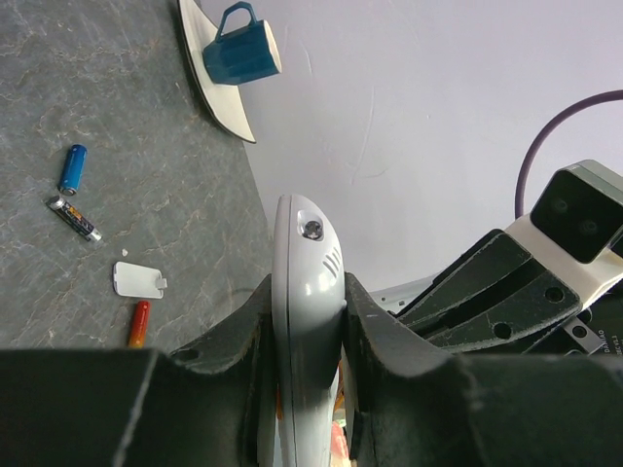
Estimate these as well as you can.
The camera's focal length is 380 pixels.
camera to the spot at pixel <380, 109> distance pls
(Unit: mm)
756
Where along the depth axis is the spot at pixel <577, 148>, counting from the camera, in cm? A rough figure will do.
74
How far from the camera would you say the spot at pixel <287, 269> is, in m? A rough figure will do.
0.09
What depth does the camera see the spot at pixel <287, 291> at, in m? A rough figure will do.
0.09
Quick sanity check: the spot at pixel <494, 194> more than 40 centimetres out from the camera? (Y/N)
Y
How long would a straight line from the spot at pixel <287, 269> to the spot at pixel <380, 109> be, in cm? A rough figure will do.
72
